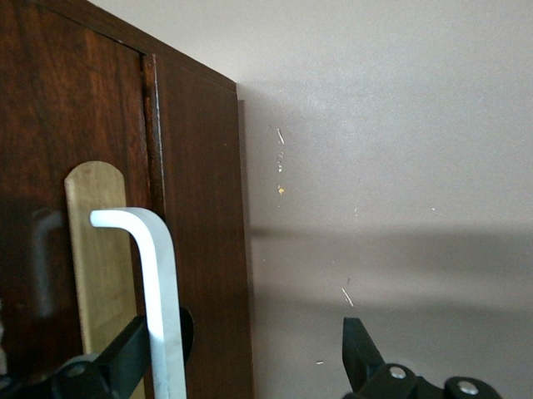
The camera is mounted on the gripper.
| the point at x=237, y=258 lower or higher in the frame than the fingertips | higher |
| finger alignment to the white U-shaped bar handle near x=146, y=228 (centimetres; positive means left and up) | 3.8, 5.5 |
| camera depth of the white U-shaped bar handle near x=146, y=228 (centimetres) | 12.9 |
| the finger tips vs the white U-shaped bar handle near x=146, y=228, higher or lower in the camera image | lower |
